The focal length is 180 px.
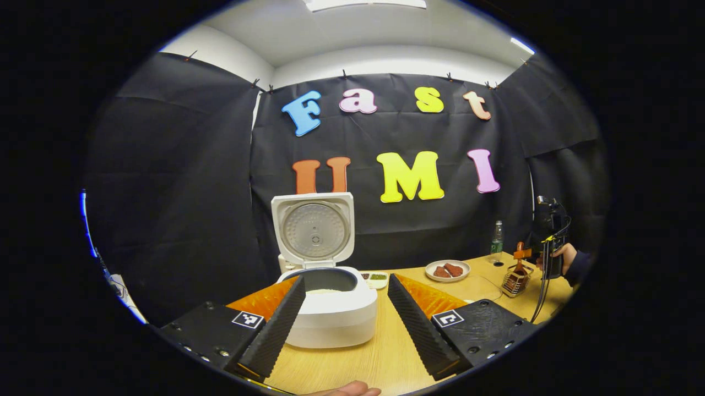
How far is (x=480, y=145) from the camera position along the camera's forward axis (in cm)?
75.5

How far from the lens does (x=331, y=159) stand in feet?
3.043

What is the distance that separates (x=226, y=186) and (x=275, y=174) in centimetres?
29.7

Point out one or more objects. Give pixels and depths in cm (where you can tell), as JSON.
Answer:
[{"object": "holder", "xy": [513, 280]}, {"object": "pot", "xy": [325, 290]}, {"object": "white rice cooker", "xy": [328, 313], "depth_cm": 21.5}]

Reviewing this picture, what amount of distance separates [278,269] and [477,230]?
3.675 feet

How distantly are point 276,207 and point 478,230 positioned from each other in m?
0.934

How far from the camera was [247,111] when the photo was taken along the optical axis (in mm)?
812

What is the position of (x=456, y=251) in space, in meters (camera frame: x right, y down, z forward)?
(0.543, 0.297, 0.768)

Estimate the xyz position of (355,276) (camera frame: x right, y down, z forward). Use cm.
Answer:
(0.9, 22.5, 42.3)

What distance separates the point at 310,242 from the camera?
1.622 feet

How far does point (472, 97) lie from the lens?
2.441ft

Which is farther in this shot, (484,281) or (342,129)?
(342,129)

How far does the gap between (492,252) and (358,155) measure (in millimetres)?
866

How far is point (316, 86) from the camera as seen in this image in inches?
37.14

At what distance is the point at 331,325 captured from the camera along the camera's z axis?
0.219 m

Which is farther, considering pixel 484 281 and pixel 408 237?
pixel 408 237

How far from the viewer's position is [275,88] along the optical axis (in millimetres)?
990

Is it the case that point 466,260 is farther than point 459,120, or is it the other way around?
point 459,120
